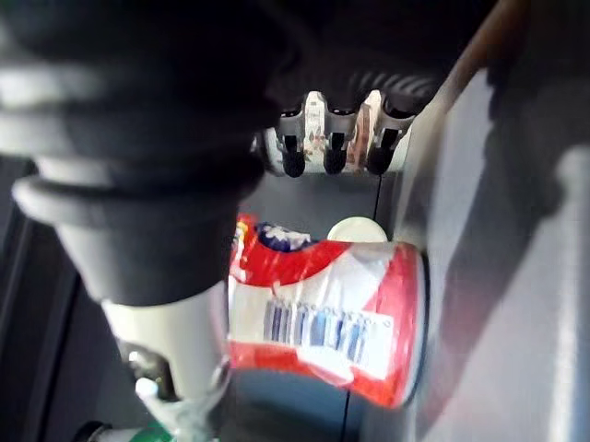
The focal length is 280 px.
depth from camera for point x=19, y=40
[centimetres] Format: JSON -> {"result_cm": 3.7}
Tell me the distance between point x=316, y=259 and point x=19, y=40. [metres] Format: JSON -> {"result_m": 0.108}
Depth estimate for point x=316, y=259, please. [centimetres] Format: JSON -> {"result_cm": 12.5}
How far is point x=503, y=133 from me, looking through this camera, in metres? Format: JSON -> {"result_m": 0.072}
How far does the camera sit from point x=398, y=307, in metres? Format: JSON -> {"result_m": 0.109}
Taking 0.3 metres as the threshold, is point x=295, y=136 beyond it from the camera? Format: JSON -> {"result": false}
